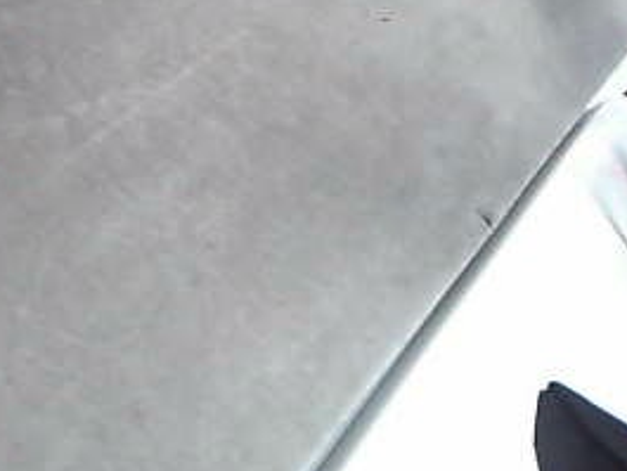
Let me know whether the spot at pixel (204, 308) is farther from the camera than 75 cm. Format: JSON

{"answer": false}

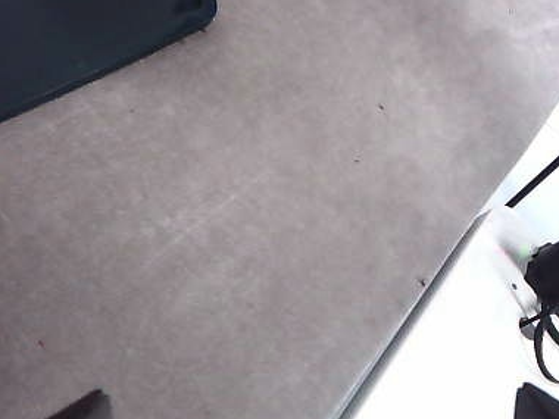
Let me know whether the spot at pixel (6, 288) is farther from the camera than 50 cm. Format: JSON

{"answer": false}

